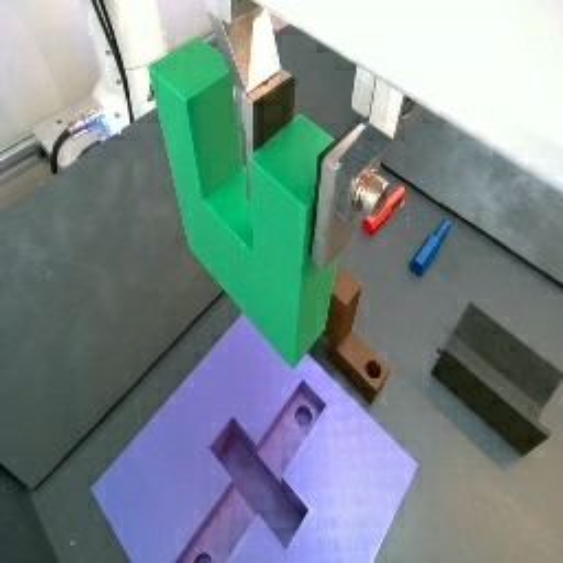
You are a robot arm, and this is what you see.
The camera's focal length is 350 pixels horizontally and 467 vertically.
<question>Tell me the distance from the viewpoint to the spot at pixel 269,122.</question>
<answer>Relative to the camera, the spot at pixel 269,122 sits at a depth of 5.7 inches.</answer>
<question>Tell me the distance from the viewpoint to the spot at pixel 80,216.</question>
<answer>Relative to the camera, the spot at pixel 80,216 sits at a depth of 15.8 inches.</answer>
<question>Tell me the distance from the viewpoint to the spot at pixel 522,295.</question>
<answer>Relative to the camera, the spot at pixel 522,295 sits at a depth of 20.0 inches.</answer>
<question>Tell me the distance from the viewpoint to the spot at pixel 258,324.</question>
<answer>Relative to the camera, the spot at pixel 258,324 sits at a depth of 8.7 inches.</answer>
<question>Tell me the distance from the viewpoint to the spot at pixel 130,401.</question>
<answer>Relative to the camera, the spot at pixel 130,401 sits at a depth of 16.9 inches.</answer>
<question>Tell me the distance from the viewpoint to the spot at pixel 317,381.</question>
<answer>Relative to the camera, the spot at pixel 317,381 sits at a depth of 15.2 inches.</answer>
